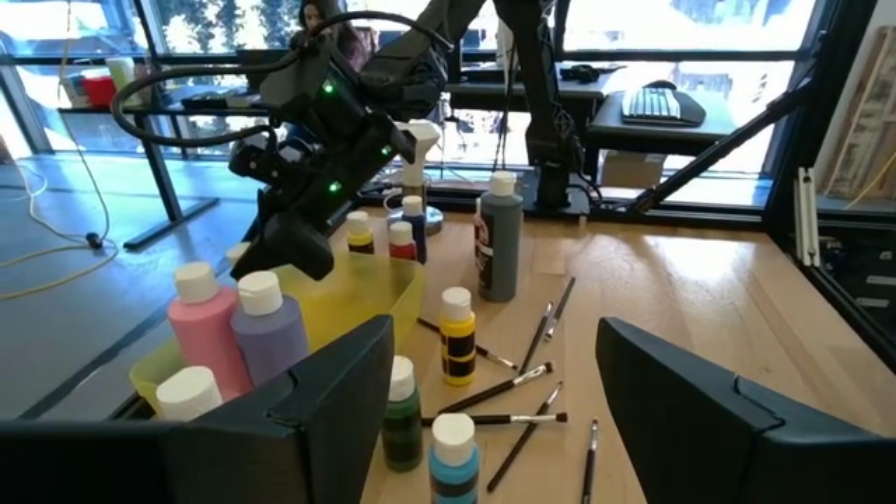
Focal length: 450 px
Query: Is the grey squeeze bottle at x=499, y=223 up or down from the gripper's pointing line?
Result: Move down.
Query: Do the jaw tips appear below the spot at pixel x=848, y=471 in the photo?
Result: No.
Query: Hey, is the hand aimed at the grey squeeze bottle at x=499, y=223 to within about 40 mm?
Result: No.
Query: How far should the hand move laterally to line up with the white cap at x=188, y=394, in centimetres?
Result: About 14.6 cm left.
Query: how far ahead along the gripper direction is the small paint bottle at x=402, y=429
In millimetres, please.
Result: 186 mm along the approach axis.
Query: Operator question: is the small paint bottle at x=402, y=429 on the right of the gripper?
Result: No.
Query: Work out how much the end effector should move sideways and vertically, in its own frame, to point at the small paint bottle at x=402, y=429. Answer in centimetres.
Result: You'd move 4.9 cm left and 18.9 cm down.
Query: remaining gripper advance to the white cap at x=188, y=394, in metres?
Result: The white cap at x=188, y=394 is 0.096 m ahead.
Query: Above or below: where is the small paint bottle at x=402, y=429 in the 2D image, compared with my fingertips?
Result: In the 2D image, the small paint bottle at x=402, y=429 is below the fingertips.
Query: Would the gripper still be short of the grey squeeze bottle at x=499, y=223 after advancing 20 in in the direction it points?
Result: No.
